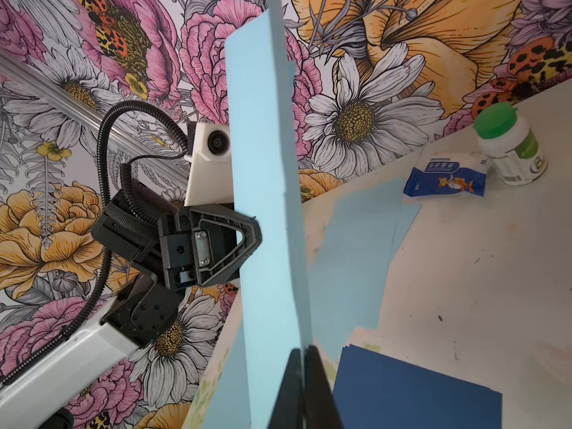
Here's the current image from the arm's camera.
Suppose the left side of the image were blacked out. Would the small packet at pixel (452, 173) be hidden? No.
If the white bottle at pixel (506, 137) were pushed directly away from the centre of the photo, which way would it move in the image, left or right? Right.
